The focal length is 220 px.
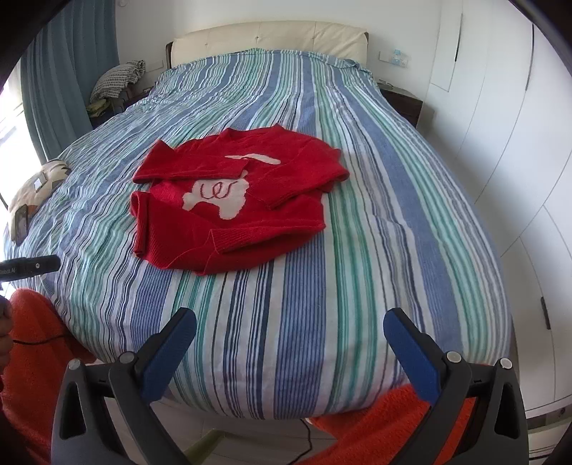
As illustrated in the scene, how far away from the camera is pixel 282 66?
1.096 metres

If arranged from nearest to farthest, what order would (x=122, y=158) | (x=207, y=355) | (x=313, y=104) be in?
1. (x=207, y=355)
2. (x=122, y=158)
3. (x=313, y=104)

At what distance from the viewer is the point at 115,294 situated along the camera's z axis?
25.5 cm

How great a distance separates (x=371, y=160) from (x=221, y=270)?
1.272ft

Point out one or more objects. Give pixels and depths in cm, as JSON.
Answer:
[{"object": "striped bedspread", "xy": [375, 250], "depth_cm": 30.4}]

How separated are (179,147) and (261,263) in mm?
429

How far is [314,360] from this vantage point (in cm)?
22.5

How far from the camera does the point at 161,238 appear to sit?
281 mm

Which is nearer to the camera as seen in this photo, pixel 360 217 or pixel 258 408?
pixel 258 408

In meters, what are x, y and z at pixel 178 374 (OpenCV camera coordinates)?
(-0.143, 0.169, 0.228)

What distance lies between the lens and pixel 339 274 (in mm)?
283

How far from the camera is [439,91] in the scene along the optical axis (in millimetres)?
1156

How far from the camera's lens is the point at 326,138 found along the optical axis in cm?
51.0

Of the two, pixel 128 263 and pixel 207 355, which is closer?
pixel 207 355

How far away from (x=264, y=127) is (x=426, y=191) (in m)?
0.440

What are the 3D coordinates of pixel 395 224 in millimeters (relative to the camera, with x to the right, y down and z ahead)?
(177, -34, 332)

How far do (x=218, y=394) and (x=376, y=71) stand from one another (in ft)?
7.122

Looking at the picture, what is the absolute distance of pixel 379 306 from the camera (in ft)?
0.835
